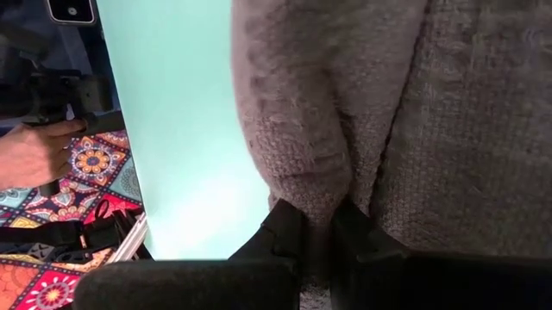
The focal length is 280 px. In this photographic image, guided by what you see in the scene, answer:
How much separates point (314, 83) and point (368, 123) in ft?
0.084

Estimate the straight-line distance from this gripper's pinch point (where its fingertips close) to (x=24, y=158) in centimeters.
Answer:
39.2

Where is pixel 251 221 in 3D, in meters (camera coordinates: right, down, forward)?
(-0.021, 0.056, 0.237)

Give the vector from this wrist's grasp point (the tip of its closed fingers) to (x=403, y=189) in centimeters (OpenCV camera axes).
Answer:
(3.9, -0.6, 0.0)

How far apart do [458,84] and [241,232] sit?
20.5 cm

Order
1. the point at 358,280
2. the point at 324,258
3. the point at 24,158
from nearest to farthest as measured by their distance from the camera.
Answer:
the point at 358,280
the point at 324,258
the point at 24,158

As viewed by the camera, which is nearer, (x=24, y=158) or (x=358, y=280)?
(x=358, y=280)

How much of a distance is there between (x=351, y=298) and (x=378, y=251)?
1.5 centimetres

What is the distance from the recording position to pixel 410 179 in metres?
0.107

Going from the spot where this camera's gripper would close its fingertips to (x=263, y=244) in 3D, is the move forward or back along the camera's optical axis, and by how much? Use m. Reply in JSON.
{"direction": "back", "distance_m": 0.045}

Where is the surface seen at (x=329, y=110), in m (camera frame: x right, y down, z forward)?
(0.019, -0.016, 0.099)

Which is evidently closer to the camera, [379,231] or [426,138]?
[379,231]

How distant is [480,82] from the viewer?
0.088 m

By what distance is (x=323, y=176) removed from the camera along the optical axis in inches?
3.71

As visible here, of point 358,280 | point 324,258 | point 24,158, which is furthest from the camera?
point 24,158

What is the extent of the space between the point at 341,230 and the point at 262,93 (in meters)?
0.052

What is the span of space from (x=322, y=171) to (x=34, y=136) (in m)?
0.387

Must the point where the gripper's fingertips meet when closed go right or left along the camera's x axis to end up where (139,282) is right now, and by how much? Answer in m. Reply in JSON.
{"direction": "left", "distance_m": 0.028}

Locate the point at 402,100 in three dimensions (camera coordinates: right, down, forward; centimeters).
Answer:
(4.7, -2.1, 10.3)

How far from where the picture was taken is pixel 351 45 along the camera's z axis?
0.096 m

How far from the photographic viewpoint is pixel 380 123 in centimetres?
10.4

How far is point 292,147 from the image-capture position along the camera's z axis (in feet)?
0.314

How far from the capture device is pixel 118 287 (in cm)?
3.6

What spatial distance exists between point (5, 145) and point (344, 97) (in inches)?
16.38

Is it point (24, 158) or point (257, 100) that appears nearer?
point (257, 100)

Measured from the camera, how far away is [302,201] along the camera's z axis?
0.295 feet

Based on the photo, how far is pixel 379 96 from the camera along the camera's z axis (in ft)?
0.330
